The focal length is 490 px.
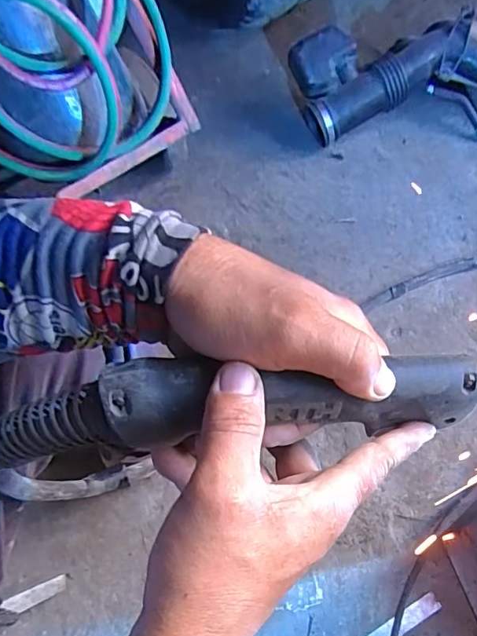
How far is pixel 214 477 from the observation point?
0.583 feet

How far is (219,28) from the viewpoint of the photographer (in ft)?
4.24

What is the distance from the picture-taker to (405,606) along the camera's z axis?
0.57 meters

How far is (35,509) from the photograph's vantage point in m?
0.76

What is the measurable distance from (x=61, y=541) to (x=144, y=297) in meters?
0.65

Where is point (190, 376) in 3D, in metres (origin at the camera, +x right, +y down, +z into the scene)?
(-0.018, 0.030, 0.225)

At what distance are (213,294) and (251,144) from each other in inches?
42.04

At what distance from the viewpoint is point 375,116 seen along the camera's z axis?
3.665ft

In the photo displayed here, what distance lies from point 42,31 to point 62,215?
2.188 ft

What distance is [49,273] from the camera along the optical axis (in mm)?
248

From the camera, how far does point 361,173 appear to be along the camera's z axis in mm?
1077

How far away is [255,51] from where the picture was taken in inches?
51.91

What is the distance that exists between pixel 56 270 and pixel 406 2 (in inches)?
56.10

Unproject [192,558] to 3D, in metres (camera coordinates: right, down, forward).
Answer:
(-0.017, 0.090, 0.171)

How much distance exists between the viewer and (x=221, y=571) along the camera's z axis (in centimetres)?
17.1

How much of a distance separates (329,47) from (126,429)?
1.04 meters

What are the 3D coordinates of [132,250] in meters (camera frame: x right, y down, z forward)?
(-0.038, -0.021, 0.231)
